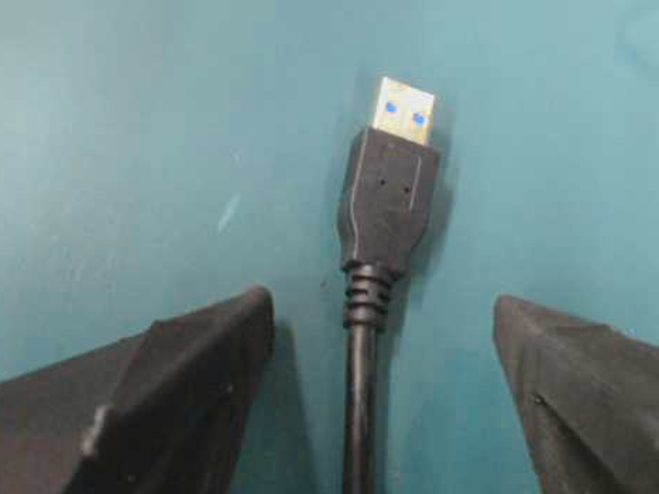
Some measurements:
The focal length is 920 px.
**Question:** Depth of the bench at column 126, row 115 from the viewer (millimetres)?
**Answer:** 161 mm.

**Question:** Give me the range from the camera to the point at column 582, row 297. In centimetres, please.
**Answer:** 16.4 cm.

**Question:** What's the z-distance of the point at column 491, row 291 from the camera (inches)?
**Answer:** 6.4 in.

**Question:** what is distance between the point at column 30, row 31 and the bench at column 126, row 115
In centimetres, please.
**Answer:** 2.3 cm.

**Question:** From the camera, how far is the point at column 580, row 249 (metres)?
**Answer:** 0.166 m.

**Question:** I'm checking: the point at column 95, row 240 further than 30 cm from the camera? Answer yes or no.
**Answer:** No.

